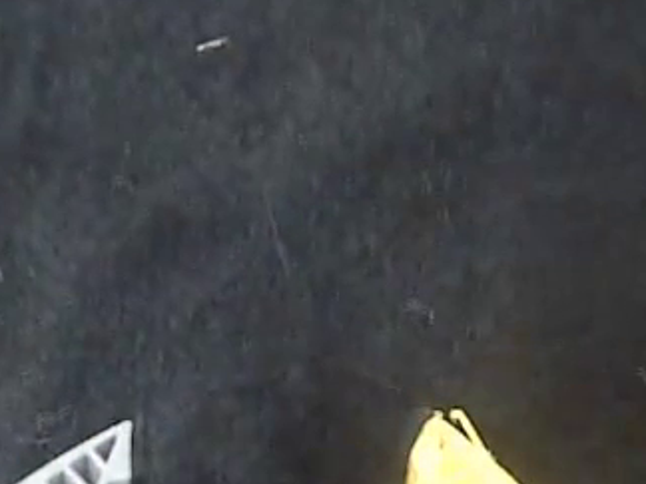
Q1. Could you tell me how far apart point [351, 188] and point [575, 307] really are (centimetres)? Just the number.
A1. 3.8

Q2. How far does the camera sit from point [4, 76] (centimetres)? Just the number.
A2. 14.1

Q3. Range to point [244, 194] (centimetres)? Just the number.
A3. 14.2

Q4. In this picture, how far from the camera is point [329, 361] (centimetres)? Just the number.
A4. 14.0

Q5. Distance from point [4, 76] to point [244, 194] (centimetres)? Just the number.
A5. 4.2

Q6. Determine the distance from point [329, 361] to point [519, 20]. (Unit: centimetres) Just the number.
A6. 5.9

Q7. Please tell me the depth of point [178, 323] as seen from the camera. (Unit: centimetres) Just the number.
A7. 13.9

